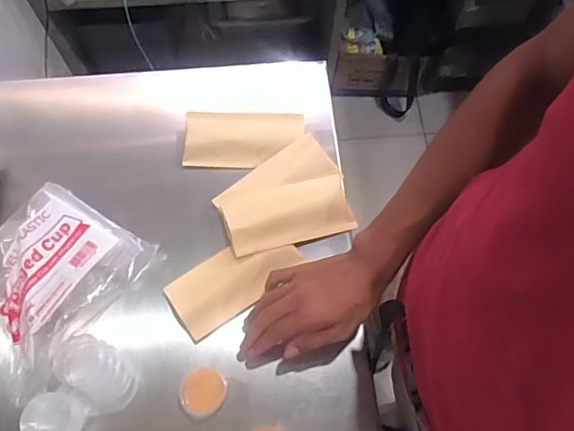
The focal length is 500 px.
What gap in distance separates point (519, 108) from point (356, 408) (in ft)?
1.18

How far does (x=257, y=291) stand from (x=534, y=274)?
382 mm

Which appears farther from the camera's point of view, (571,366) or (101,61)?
(101,61)

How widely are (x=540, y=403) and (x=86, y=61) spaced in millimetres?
1382

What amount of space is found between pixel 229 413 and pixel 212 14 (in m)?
1.19

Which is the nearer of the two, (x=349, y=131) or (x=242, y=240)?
(x=242, y=240)

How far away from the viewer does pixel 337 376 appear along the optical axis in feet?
1.87

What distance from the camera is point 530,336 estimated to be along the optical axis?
253 mm

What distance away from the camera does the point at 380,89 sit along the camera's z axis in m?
1.55

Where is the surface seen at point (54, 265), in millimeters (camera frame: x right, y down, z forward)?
(-259, 56, 553)

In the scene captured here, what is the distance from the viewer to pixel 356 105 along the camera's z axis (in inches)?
62.16

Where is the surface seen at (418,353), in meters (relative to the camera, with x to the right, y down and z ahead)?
(0.105, 0.109, 0.395)

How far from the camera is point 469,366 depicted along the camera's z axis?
0.31m

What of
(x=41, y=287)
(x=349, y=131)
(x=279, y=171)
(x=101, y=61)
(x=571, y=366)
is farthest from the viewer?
(x=349, y=131)

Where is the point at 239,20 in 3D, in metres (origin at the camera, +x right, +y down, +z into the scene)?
(-0.140, -0.583, 1.483)

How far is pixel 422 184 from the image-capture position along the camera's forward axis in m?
0.47

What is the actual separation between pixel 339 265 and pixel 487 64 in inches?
49.69

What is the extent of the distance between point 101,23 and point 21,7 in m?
0.20

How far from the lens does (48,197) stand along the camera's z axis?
59.6cm

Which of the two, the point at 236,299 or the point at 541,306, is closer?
the point at 541,306

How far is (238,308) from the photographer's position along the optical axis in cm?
58.3

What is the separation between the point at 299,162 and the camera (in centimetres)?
64.5

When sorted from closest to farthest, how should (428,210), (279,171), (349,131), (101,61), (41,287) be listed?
(428,210) < (41,287) < (279,171) < (101,61) < (349,131)
